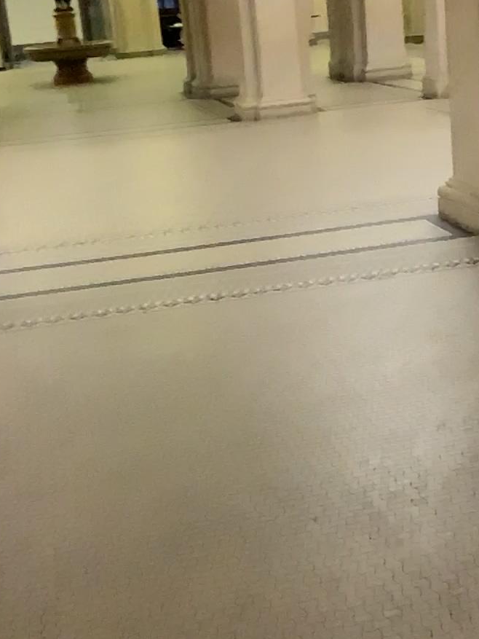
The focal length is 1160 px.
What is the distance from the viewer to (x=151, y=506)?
3.83m

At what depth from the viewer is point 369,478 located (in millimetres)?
3849

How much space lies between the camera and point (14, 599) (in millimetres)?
3296

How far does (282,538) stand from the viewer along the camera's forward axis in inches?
138

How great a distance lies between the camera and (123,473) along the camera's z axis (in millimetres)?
4122

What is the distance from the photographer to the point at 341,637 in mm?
2928
